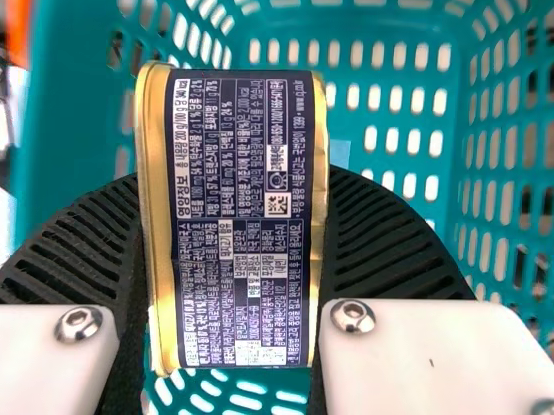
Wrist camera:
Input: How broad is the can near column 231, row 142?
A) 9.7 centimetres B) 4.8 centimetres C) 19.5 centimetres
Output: B)
